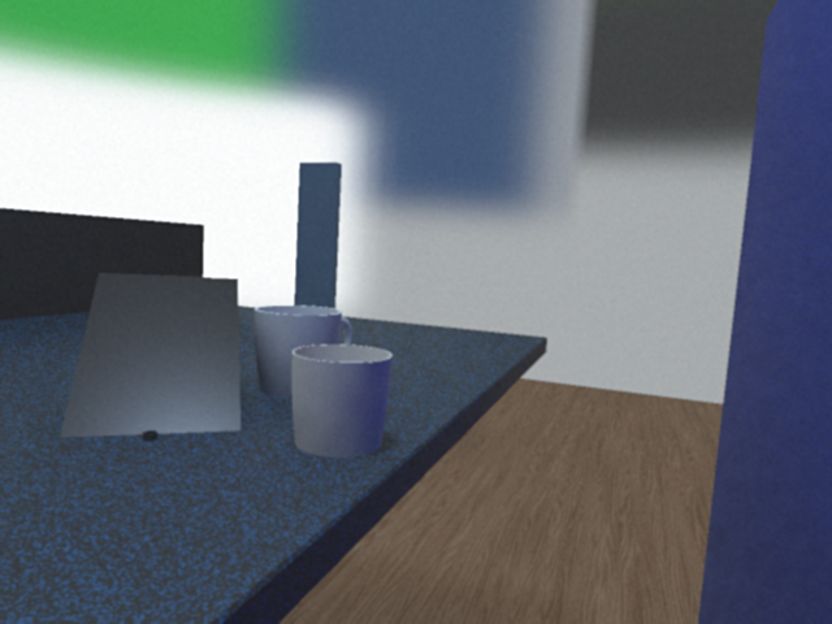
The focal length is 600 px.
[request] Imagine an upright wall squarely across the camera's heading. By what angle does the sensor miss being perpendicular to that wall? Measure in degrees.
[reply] 84
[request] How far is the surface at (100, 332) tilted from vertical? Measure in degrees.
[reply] 54
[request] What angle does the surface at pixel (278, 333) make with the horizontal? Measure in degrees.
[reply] 87
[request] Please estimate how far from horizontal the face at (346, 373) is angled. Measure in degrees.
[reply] 89
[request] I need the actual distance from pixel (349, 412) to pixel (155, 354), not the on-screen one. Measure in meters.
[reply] 0.200
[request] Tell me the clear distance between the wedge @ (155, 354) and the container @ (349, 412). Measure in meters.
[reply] 0.048
